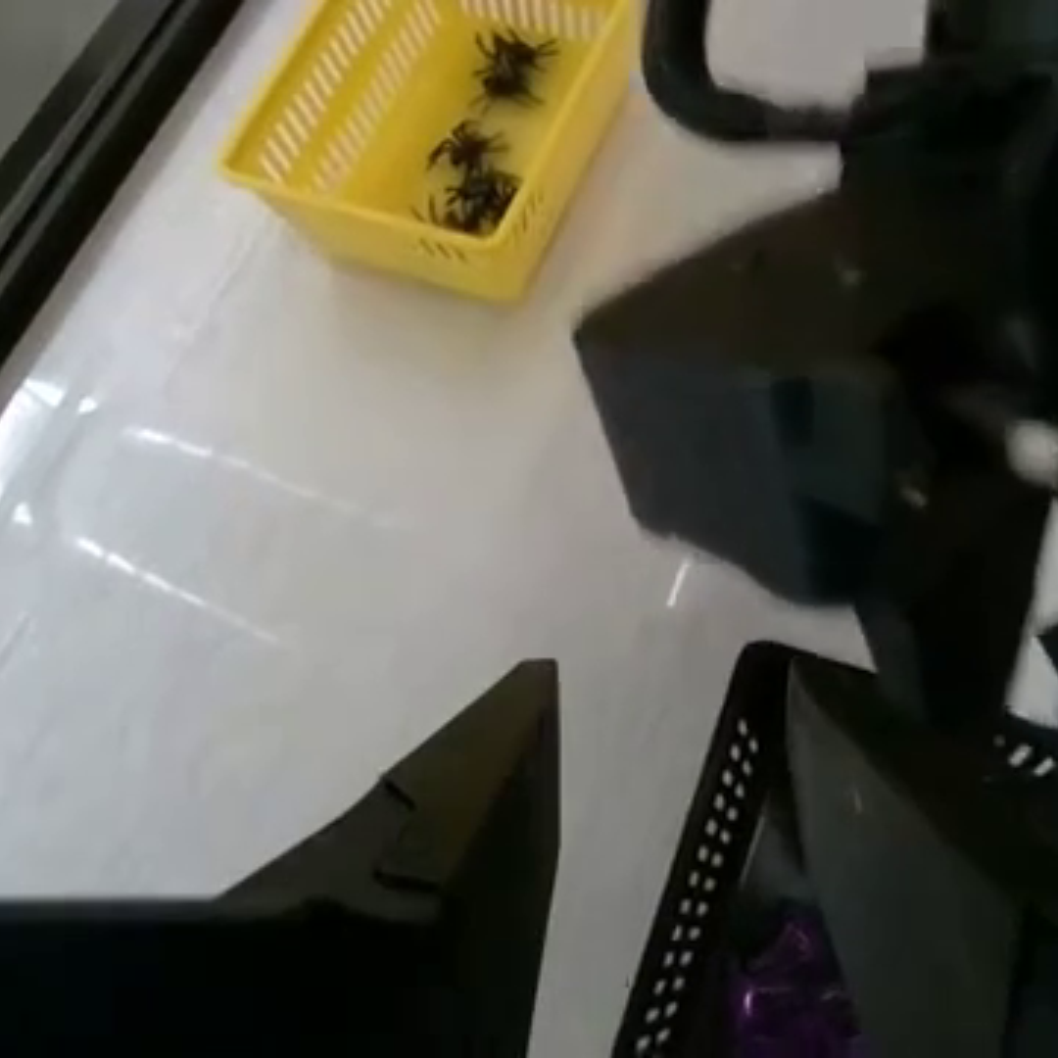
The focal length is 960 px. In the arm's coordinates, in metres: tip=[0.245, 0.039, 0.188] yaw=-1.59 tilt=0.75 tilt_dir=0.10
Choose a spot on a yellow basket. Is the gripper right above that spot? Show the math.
Yellow basket: pixel (368, 89)
Going straight down, the gripper lands at: (691, 826)
Gap right in the picture ≈ -0.118 m
Gap up in the picture ≈ 0.287 m
Picture right, in the arm's axes = (cos(yaw), sin(yaw)) = (cos(-1.59), sin(-1.59)) = (-0.019, -1.000)
Picture up, in the arm's axes = (-sin(yaw), cos(yaw)) = (1.000, -0.019)
Move = gap right × picture right + gap up × picture up = -0.118 × (-0.019, -1.000) + 0.287 × (1.000, -0.019) = (0.289, 0.113) m
Goal = tip + move = (0.245, 0.039) + (0.289, 0.113) = (0.534, 0.152) m
Length of the move = √(0.289² + 0.113²) = 0.310 m
Lined up (within 0.02 m)? 0.310 ≥ 0.02, so no
